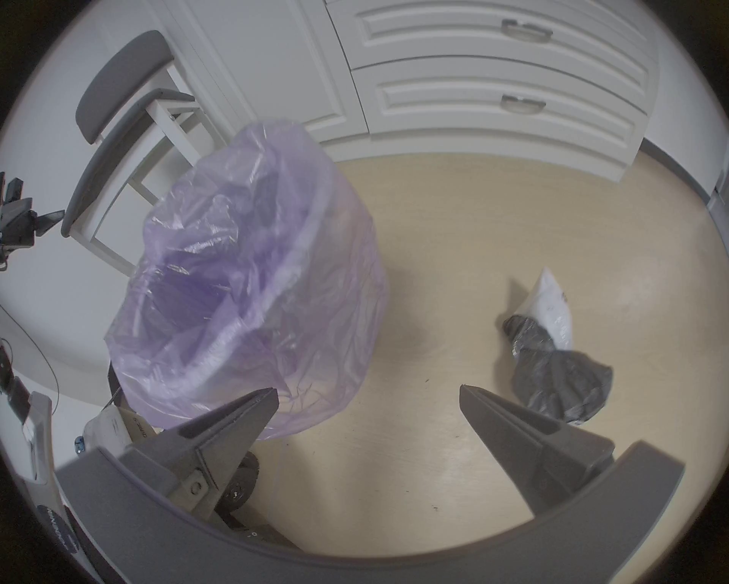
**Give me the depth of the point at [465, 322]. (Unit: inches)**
10.7 inches

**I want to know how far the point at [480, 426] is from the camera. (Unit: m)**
0.068 metres

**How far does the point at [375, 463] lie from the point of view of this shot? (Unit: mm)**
219 millimetres

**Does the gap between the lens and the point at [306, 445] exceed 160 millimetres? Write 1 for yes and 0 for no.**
1

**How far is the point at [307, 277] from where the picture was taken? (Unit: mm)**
80 millimetres

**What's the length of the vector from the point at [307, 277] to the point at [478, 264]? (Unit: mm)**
315 millimetres

